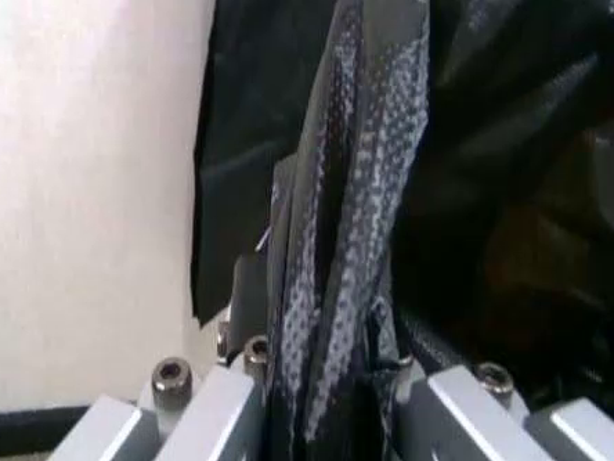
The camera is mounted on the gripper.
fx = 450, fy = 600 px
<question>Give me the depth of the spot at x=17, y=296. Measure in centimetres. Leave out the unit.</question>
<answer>37.7</answer>
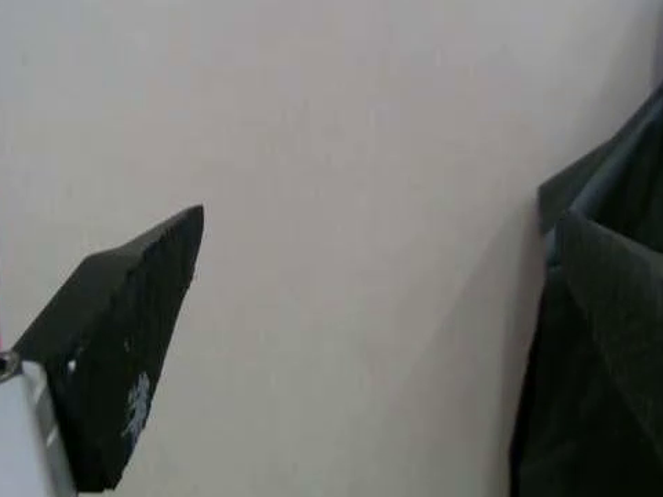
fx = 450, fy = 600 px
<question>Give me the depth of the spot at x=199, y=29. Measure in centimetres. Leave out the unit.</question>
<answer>36.0</answer>
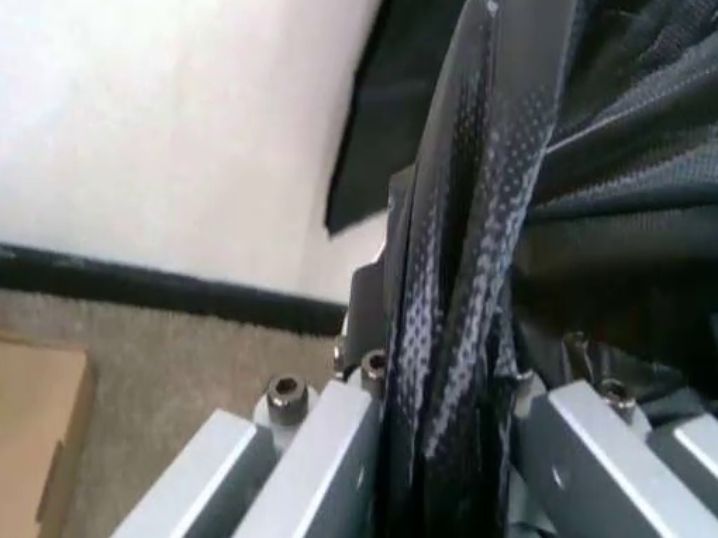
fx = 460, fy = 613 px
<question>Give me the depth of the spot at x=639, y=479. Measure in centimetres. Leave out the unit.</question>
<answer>6.3</answer>
